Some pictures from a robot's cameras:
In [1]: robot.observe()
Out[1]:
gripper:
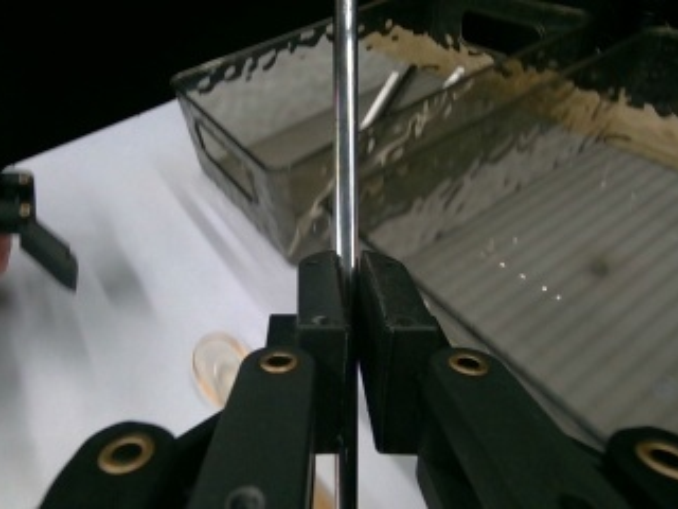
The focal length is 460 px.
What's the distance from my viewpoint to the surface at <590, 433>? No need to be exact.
12 cm.
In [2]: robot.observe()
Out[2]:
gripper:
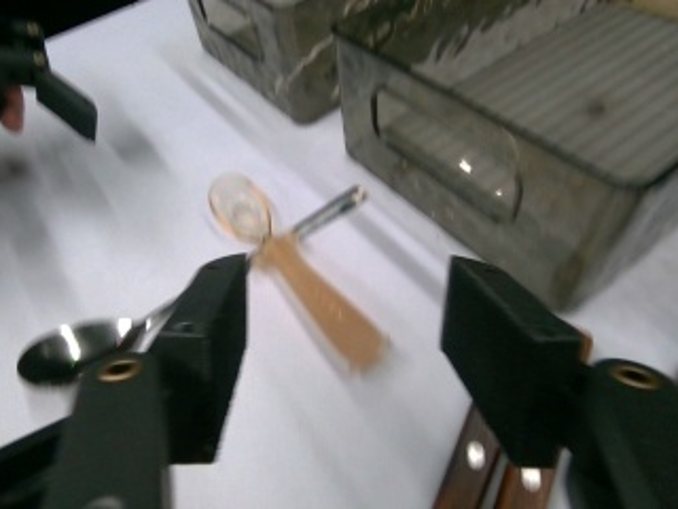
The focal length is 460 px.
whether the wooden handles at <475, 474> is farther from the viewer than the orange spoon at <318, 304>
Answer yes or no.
No.
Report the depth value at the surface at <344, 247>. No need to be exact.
23 cm.
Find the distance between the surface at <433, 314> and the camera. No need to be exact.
21 cm.
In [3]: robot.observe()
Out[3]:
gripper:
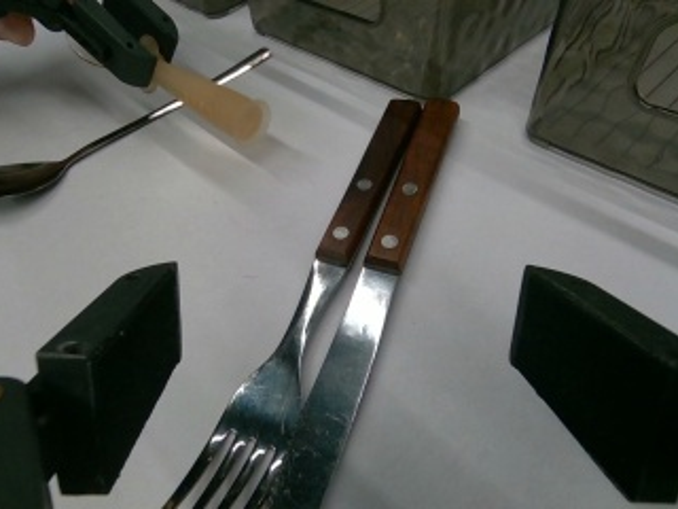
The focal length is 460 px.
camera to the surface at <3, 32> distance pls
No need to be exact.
21 cm.
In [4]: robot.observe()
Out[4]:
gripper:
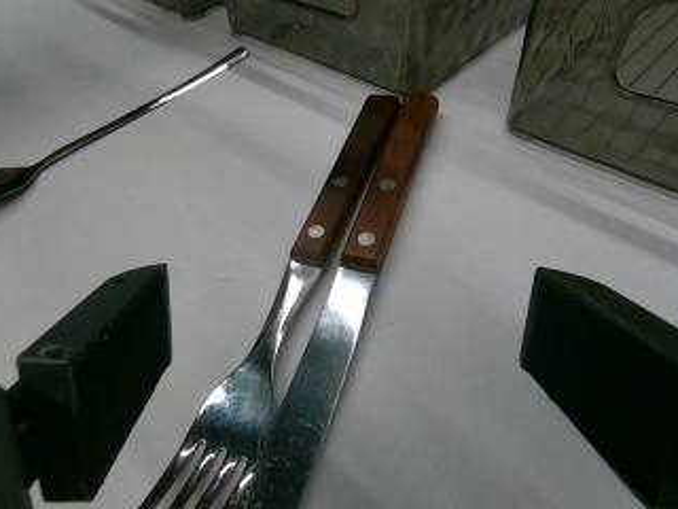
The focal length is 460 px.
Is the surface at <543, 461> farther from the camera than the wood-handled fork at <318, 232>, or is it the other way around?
The wood-handled fork at <318, 232>.
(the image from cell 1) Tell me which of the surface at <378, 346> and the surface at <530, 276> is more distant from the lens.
The surface at <530, 276>.
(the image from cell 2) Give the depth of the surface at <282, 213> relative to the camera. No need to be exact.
25 cm.
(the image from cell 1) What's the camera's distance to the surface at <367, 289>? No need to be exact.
9 cm.
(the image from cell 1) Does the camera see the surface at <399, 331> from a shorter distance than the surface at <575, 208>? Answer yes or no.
Yes.
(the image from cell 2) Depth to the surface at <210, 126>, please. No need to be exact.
31 cm.
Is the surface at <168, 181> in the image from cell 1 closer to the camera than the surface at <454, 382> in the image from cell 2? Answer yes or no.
No.
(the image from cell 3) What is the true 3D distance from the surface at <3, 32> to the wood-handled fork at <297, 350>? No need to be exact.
21 cm.
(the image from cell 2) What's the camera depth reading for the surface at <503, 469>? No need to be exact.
16 cm.
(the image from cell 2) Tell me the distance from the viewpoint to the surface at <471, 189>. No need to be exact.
20 cm.
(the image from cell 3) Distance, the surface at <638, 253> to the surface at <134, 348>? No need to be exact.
17 cm.
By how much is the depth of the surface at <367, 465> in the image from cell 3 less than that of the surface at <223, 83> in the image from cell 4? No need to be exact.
12 cm.
